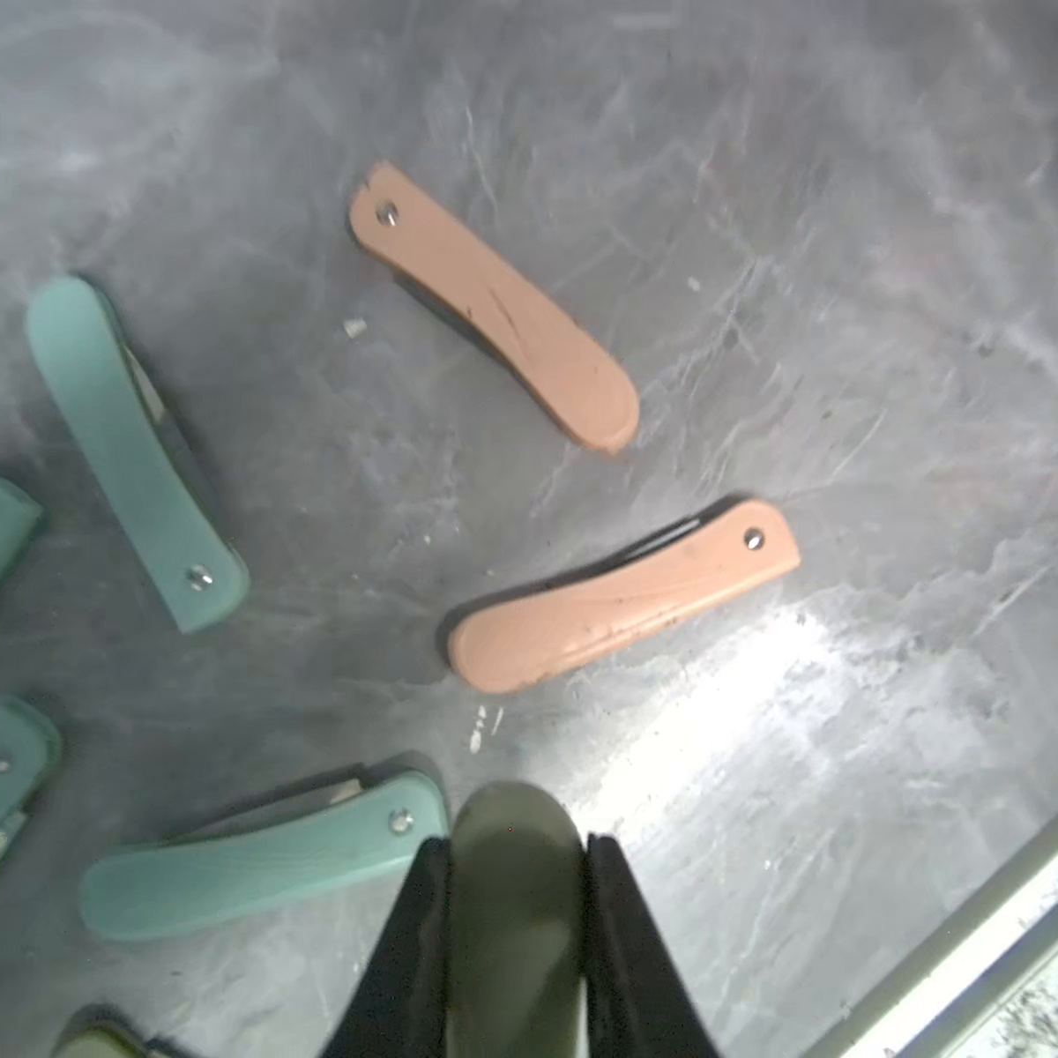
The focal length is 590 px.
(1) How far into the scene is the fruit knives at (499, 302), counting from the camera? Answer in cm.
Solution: Roughly 16.3 centimeters from the viewpoint.
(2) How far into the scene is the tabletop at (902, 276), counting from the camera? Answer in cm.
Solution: Roughly 17.5 centimeters from the viewpoint.
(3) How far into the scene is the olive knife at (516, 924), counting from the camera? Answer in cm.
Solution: Roughly 8.2 centimeters from the viewpoint.
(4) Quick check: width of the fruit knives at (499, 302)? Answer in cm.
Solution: Approximately 2.0 centimeters.
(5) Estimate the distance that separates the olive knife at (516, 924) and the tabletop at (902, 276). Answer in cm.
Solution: They're about 19.0 centimeters apart.
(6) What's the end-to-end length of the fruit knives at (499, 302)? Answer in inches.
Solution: It's 3.9 inches long.
